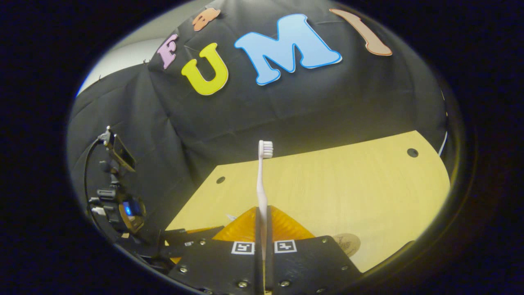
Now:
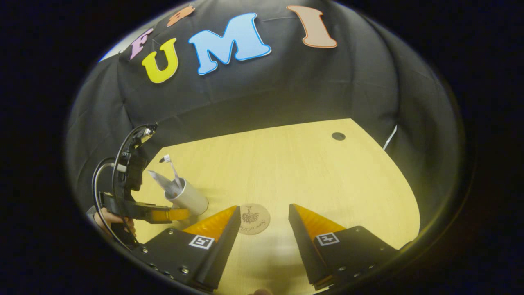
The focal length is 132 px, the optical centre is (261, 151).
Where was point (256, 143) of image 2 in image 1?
[338, 164]
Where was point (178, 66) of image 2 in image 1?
[229, 76]
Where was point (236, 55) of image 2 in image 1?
[302, 62]
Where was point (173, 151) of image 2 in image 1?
[233, 171]
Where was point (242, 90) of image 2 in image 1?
[315, 103]
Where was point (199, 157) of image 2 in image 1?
[271, 181]
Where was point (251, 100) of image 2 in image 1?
[326, 114]
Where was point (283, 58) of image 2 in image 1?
[354, 66]
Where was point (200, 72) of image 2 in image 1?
[260, 82]
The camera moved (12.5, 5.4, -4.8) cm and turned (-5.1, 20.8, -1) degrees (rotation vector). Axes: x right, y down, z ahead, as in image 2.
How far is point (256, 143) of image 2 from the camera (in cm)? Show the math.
In image 1: (338, 164)
Lens distortion: too large to triangulate
Estimated depth: about 52.9 cm
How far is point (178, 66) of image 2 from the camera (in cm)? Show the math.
In image 1: (229, 76)
Lens distortion: too large to triangulate
Estimated depth: about 44.3 cm
